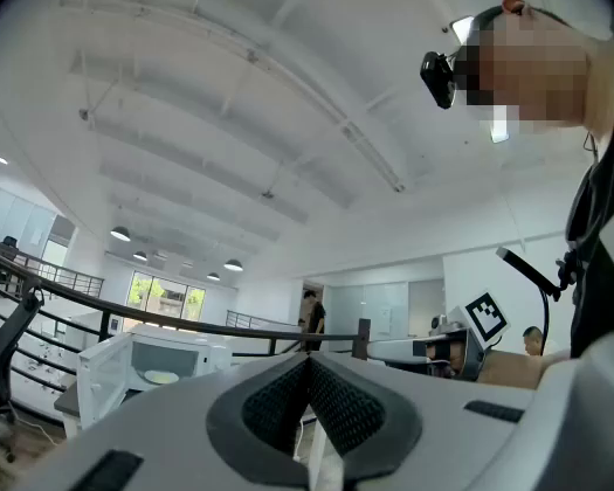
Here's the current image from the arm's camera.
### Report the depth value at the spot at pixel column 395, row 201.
approx. 3.01m

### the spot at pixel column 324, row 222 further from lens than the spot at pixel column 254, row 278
no

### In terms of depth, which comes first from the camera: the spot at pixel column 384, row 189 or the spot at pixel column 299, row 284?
the spot at pixel column 384, row 189

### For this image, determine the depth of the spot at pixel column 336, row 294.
approx. 5.66m

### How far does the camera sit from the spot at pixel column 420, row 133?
approx. 2.03m

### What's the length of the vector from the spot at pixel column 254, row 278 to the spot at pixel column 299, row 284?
approx. 1.77m

